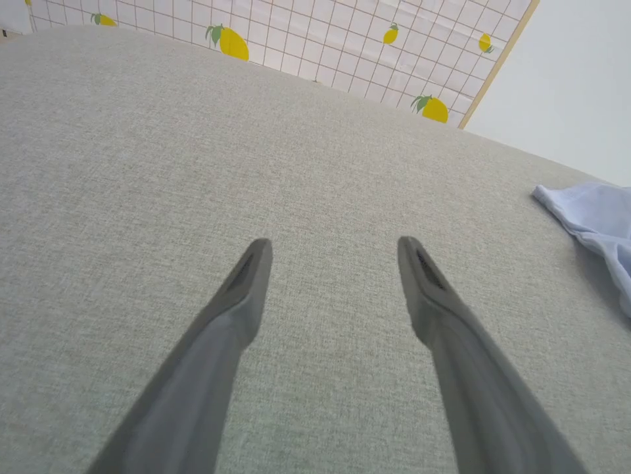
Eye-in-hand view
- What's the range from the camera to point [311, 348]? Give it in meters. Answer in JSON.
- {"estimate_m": 0.160}
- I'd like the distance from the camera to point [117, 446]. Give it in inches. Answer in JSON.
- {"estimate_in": 2.1}
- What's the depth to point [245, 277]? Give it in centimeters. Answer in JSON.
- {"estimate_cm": 9.1}
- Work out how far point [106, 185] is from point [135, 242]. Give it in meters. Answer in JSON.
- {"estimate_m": 0.048}
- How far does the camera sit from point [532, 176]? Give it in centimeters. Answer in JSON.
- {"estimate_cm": 36.2}
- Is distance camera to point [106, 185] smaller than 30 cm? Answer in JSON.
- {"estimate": true}
